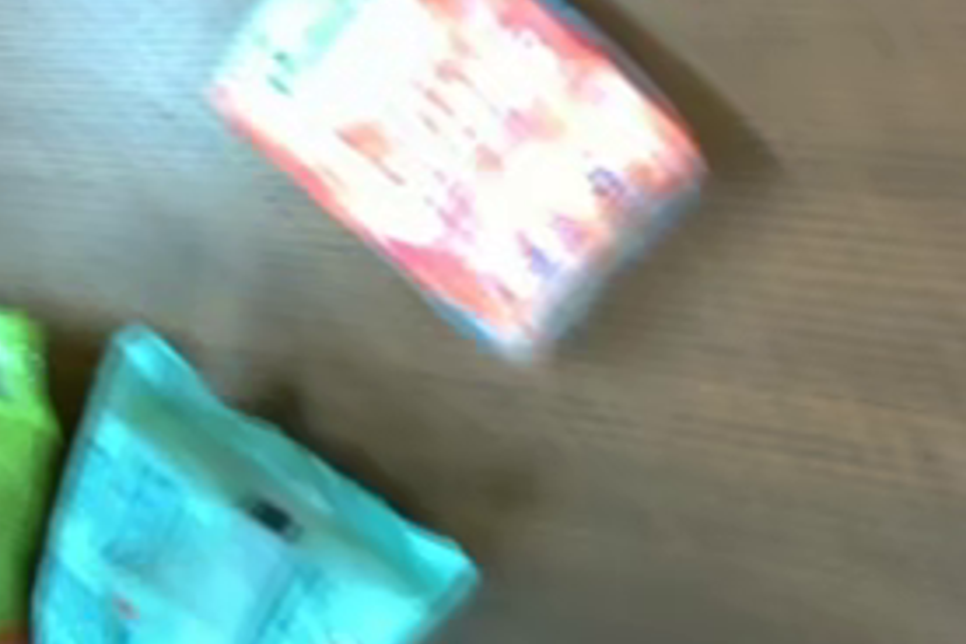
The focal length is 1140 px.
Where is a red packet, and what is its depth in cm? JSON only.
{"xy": [425, 89], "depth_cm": 19.2}
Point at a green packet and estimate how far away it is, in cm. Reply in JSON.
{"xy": [246, 593], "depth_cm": 20.7}
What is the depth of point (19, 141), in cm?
25.7
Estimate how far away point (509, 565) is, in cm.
22.8
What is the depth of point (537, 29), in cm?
18.8
